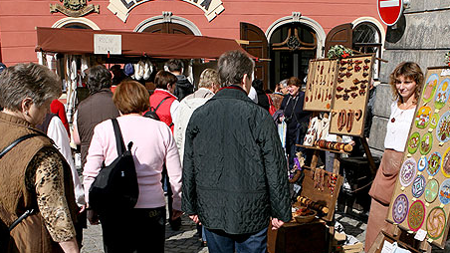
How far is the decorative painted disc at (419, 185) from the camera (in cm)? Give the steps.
Endpoints: (422, 174), (416, 198)
Actual size: about 18.1 cm
Apparent size = sqrt((422 - 416)^2 + (198 - 174)^2) = 25 px
Focal length: about 530 px
Depth = focal length * actual size / apparent size = 530 * 18.1 / 25 = 383.7 cm
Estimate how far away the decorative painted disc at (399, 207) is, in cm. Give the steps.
Endpoints: (403, 193), (397, 224)
Actual size: about 23.9 cm
Apparent size = sqrt((403 - 397)^2 + (224 - 193)^2) = 32 px
Depth = focal length * actual size / apparent size = 530 * 23.9 / 32 = 395.8 cm
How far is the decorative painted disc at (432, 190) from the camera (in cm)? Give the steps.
Endpoints: (433, 178), (429, 203)
Actual size: about 17.8 cm
Apparent size = sqrt((433 - 429)^2 + (203 - 178)^2) = 25 px
Depth = focal length * actual size / apparent size = 530 * 17.8 / 25 = 377.4 cm
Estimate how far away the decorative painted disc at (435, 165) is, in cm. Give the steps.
Endpoints: (436, 152), (432, 176)
Actual size: about 17.6 cm
Apparent size = sqrt((436 - 432)^2 + (176 - 152)^2) = 24 px
Depth = focal length * actual size / apparent size = 530 * 17.6 / 24 = 388.7 cm
